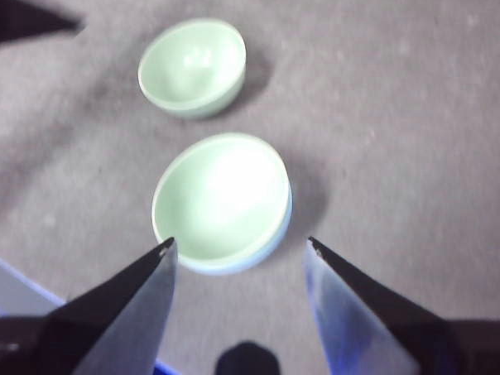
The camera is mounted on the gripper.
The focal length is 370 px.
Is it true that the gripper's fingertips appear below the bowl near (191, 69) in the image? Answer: Yes.
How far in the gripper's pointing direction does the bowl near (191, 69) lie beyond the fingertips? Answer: 0.403 m.
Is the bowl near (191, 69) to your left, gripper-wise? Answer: Yes.
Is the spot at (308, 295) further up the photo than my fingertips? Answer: No.
